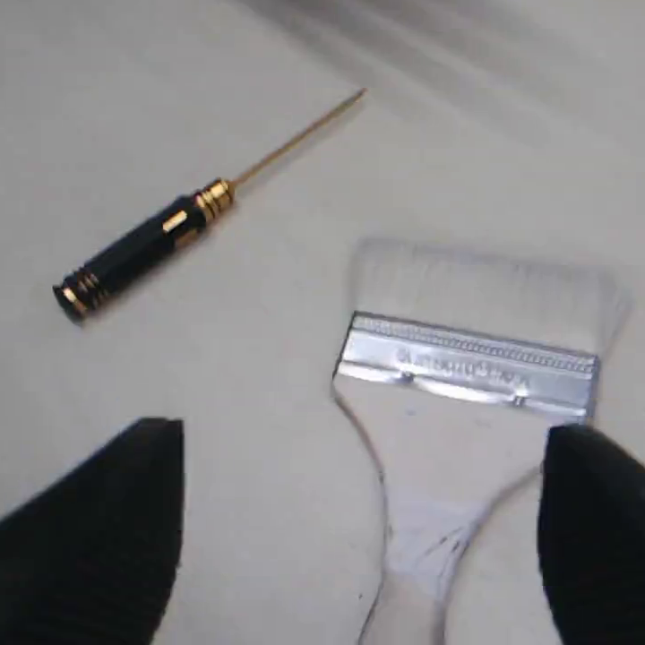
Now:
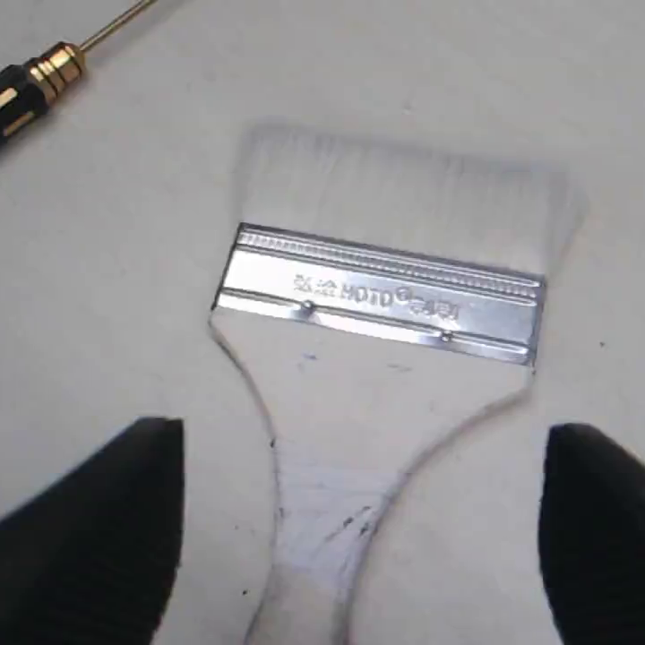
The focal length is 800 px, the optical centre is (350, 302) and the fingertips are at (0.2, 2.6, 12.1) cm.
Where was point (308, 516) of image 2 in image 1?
[411, 534]
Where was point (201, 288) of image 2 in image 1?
[324, 361]
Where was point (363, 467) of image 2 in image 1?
[453, 499]
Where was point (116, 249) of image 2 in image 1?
[258, 332]
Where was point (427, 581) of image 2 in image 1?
[508, 591]
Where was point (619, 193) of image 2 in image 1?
out of view
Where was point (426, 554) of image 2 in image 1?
[506, 572]
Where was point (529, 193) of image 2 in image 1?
[584, 290]
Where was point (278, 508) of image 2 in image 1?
[386, 527]
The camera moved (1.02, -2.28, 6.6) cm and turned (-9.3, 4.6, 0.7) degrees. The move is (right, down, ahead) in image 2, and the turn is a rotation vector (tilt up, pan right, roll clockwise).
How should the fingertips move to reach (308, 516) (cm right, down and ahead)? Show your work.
In image 1: (411, 534)
Lens distortion: small
Without the rotation = (411, 534) rotated by (9.3, -4.6, -0.7) degrees = (348, 398)
Disparity in y = 398 - 516 = -118 px
Pixels from centre = 398 - 302 = 96 px
Depth = (focal length * move down - pixels from centre * move ahead) / disparity = (800 * (-2.28) - 96 * 6.6) / (-118) = (-1824 - 633.6) / (-118) = -2457.6 / (-118) = 20.8 cm
Right of the camera = (x - centre x) * depth / focal length = (308 - 350) * 20.8 / 800 = -1.1 cm
Down from the camera = (y - centre y) * depth / focal length = (516 - 302) * 20.8 / 800 = 5.6 cm
Offset = (right, down, depth) - fingertips = (-1.1, 5.6, 20.8) - (0.2, 2.6, 12.1) = (-1.3, 3.0, 8.7) cm
Would the fingertips close on that exact spot? no
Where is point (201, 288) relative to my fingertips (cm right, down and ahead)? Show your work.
In image 1: (324, 361)
Lens distortion: small
Without the rotation = (324, 361) rotated by (9.3, -4.6, -0.7) degrees = (259, 231)
Disparity in x = 259 - 201 = 58 px
Pixels from centre = 259 - 350 = -91 px
Depth = (focal length * move right - pixels from centre * move ahead) / disparity = (800 * 1.02 - (-91) * 6.6) / 58 = (816 - (-600.6)) / 58 = 1416.6 / 58 = 24.4 cm
Right of the camera = (x - centre x) * depth / focal length = (201 - 350) * 24.4 / 800 = -4.5 cm
Down from the camera = (y - centre y) * depth / focal length = (288 - 302) * 24.4 / 800 = -0.4 cm
Offset = (right, down, depth) - fingertips = (-4.5, -0.4, 24.4) - (0.2, 2.6, 12.1) = (-4.7, -3.0, 12.3) cm
Would the fingertips close on that exact spot? no
